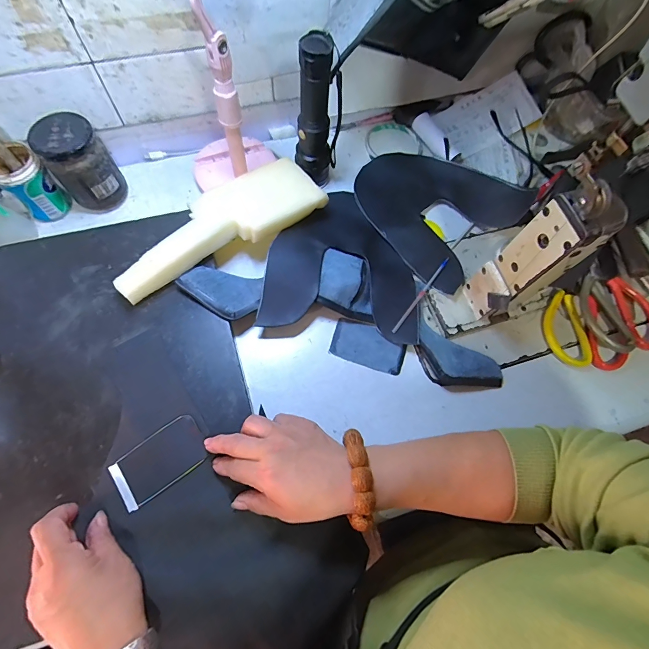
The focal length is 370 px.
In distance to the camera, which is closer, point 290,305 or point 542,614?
point 542,614

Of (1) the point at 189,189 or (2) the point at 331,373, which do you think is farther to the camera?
(1) the point at 189,189

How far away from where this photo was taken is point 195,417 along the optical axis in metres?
0.37

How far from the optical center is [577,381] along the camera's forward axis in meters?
0.43

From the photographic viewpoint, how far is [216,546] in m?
0.32

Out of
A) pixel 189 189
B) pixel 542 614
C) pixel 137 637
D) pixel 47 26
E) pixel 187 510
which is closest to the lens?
pixel 542 614

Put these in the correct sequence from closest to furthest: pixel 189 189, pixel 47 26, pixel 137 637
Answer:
1. pixel 137 637
2. pixel 47 26
3. pixel 189 189

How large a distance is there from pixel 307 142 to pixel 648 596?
0.48 m

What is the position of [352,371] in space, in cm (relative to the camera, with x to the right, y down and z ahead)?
(3.3, 5.4, 42.3)

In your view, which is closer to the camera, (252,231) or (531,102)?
(252,231)

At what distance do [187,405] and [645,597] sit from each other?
361mm

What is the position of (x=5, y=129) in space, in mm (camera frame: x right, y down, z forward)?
(-390, -238, 449)

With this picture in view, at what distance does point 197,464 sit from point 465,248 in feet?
1.34

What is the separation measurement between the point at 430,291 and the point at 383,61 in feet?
1.08

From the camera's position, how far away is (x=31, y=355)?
1.271 ft

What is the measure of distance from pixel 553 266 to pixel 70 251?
51.5 cm

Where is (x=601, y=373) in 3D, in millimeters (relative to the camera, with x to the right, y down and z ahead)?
(325, 57, 430)

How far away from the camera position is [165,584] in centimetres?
30.9

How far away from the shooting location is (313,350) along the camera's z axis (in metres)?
0.43

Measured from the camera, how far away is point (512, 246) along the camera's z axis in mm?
365

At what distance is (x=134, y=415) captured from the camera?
1.211ft

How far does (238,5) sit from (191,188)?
211 millimetres

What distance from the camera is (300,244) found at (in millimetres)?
442
